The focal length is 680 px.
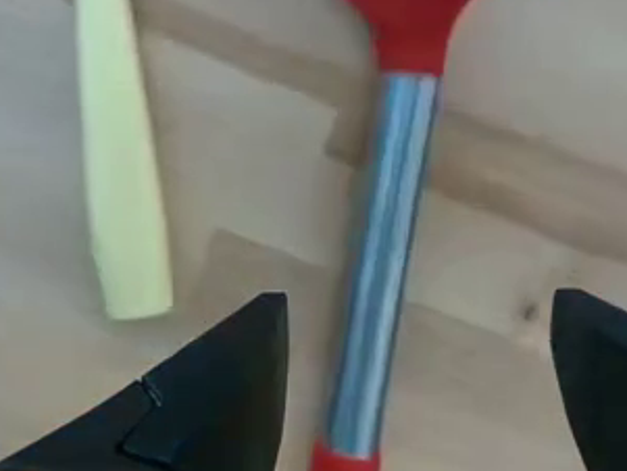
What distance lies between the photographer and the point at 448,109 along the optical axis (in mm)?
189

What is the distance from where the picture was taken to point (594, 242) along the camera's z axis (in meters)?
0.195

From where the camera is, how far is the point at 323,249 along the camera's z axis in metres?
0.198

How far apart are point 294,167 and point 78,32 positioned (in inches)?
2.70

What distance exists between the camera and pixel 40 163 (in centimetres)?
19.6

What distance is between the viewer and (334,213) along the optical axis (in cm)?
19.6

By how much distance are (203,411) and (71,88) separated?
0.147 m

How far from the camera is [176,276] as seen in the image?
201 millimetres

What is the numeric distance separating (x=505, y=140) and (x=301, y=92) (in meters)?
0.060

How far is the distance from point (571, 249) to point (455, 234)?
35mm

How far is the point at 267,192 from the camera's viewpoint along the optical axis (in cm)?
19.6

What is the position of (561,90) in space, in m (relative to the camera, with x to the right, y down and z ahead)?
(0.071, -0.041, 0.187)

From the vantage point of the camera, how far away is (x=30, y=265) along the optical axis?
0.663ft

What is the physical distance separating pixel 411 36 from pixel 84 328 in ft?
0.410

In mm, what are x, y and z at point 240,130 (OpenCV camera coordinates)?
(-20, -30, 192)

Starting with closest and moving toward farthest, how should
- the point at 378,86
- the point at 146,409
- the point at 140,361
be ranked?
the point at 146,409 → the point at 378,86 → the point at 140,361

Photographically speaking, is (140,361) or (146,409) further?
(140,361)

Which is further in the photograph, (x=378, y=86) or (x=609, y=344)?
(x=378, y=86)

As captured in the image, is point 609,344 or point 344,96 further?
point 344,96

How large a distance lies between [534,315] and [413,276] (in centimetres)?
3.9

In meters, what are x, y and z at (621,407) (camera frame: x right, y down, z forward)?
(0.039, 0.022, 0.083)

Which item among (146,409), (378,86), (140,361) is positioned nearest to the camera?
(146,409)

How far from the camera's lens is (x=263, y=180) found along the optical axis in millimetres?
195
